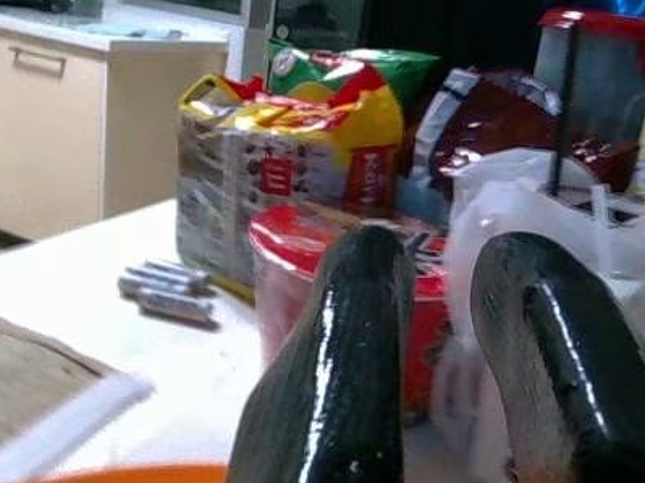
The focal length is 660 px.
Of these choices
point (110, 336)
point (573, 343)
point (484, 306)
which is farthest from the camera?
point (110, 336)

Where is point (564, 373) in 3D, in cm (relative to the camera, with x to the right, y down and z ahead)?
(2.4, 1.3, 6.4)

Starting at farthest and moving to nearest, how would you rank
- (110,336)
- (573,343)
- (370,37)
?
(370,37), (110,336), (573,343)

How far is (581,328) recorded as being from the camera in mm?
68

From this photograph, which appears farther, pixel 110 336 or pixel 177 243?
pixel 177 243

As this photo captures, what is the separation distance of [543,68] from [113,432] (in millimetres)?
332

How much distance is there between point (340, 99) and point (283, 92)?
111 mm

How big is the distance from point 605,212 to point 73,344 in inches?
11.12

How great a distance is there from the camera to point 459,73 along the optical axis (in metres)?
0.39

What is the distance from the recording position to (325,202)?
38.8 cm

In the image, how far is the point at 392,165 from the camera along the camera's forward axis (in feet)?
1.37

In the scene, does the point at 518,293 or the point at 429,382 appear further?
the point at 429,382

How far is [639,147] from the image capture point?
1.039ft

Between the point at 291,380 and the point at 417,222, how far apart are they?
0.32m

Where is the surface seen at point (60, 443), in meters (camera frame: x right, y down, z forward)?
(-0.111, 0.086, 0.296)

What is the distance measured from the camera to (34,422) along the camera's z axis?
12.06 inches

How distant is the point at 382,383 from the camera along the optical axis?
0.210 feet

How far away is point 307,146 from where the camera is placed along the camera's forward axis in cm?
38.5

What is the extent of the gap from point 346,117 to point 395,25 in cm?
16.9

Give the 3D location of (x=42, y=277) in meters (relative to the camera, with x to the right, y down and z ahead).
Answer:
(-0.178, 0.022, 0.441)

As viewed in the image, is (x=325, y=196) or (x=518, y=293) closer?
(x=518, y=293)

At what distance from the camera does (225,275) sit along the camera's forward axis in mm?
453

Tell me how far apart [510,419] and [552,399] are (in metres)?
0.02
